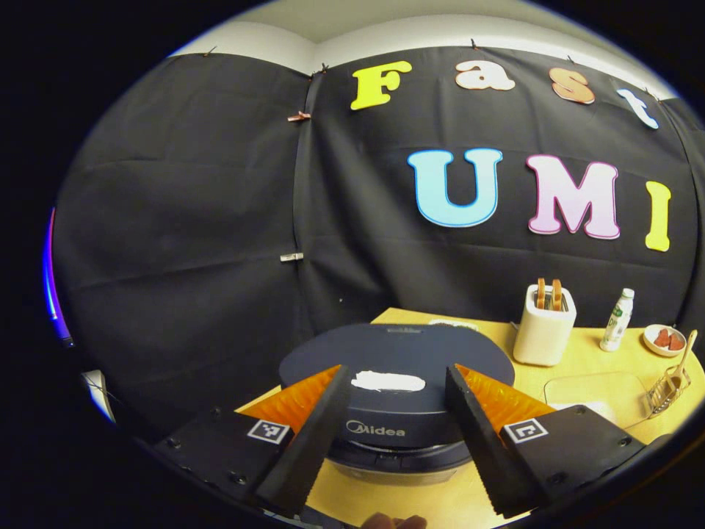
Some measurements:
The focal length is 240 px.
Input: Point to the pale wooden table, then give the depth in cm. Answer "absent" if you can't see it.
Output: <588, 360>, 31cm
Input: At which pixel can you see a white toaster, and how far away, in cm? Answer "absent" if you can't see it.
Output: <544, 330>, 35cm
